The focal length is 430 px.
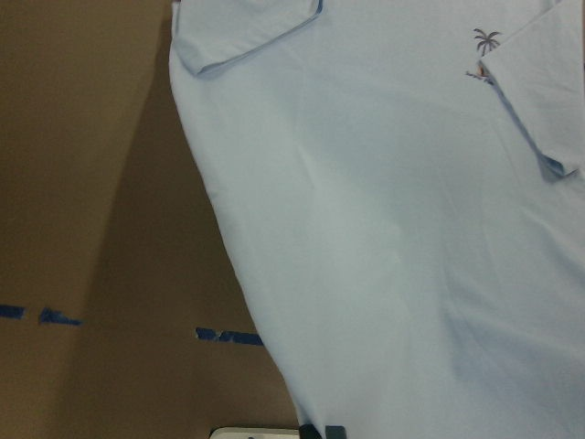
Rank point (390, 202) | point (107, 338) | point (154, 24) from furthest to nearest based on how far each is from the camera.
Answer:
point (390, 202) > point (154, 24) > point (107, 338)

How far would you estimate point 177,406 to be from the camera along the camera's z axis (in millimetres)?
377

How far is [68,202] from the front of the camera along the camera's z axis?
0.370 metres

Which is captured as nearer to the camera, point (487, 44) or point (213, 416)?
point (213, 416)

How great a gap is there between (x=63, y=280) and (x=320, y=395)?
0.267 metres

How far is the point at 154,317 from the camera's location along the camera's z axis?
37.9 cm

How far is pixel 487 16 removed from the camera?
512mm

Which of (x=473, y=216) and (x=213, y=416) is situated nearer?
(x=213, y=416)

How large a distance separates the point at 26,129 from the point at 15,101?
0.026 metres

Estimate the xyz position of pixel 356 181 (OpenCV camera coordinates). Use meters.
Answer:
(0.067, -0.042, 0.445)

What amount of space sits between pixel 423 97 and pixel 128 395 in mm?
424

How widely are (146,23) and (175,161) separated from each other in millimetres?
135

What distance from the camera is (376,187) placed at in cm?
45.1

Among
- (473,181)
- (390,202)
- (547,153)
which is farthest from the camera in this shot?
(547,153)

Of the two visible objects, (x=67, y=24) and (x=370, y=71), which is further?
(x=370, y=71)

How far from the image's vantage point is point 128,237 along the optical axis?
380mm

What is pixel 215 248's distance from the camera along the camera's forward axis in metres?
0.399

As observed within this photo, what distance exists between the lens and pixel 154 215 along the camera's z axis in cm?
38.8

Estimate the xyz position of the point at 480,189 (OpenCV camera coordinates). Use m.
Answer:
(0.214, -0.037, 0.486)

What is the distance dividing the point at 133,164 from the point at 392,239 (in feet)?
0.876

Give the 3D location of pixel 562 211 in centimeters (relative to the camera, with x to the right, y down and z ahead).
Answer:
(32.8, -1.3, 51.6)

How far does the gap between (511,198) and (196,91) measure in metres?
0.371

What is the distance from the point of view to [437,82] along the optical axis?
0.484m
